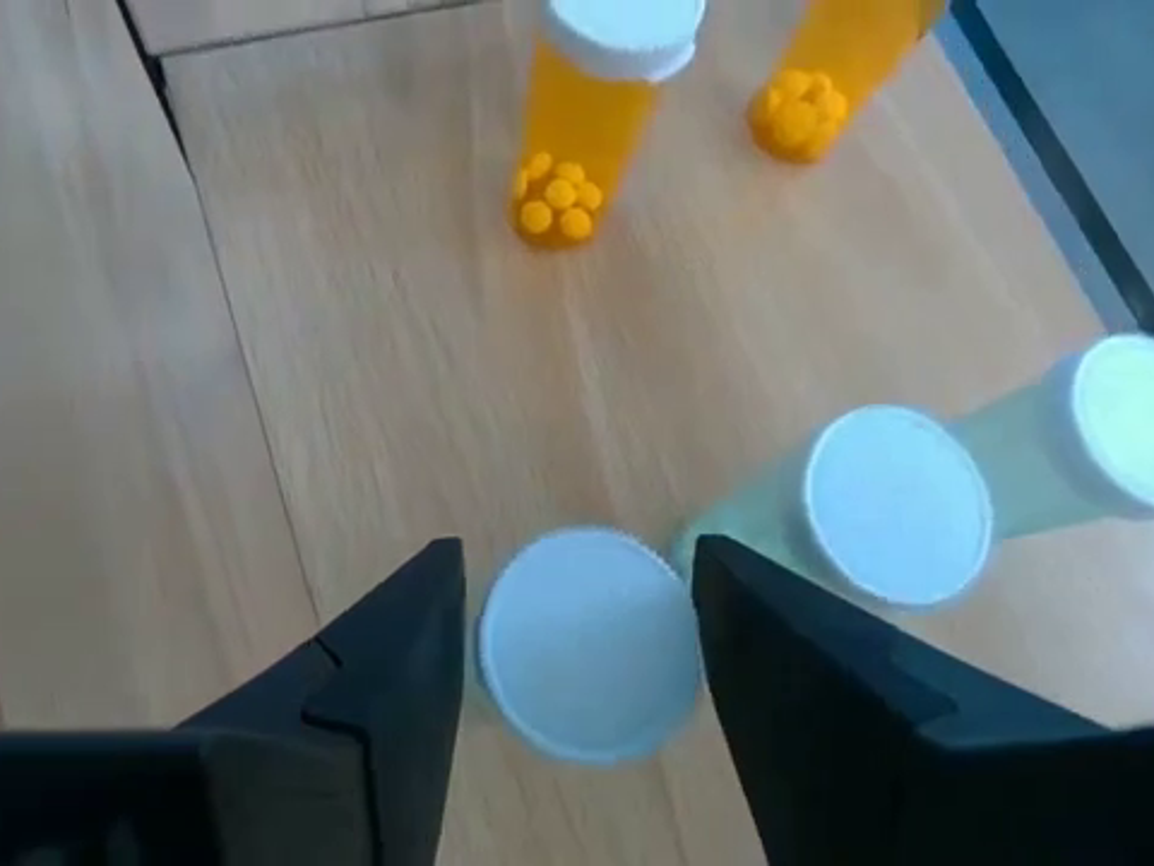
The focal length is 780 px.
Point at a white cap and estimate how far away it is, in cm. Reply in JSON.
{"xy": [585, 633], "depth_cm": 8.9}
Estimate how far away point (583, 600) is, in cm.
9.0
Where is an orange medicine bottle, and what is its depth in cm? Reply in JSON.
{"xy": [611, 44], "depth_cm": 11.7}
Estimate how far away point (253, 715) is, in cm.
6.0
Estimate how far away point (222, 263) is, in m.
0.161
